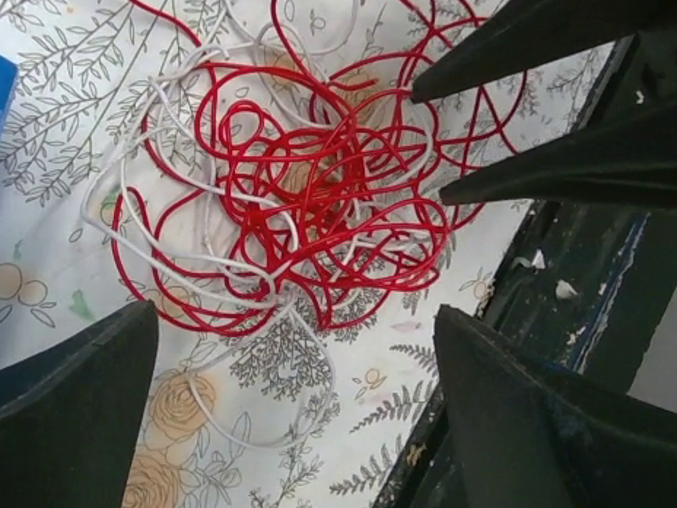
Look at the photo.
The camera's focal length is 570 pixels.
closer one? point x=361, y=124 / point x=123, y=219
Point x=123, y=219 sits closer.
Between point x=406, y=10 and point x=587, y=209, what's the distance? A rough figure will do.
Roughly 159 mm.
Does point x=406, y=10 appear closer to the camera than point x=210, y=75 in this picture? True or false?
false
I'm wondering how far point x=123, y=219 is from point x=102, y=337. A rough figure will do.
107 mm
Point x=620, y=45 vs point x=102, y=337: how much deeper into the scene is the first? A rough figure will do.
Roughly 216 mm farther from the camera.
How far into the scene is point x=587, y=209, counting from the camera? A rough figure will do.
Its depth is about 334 mm.
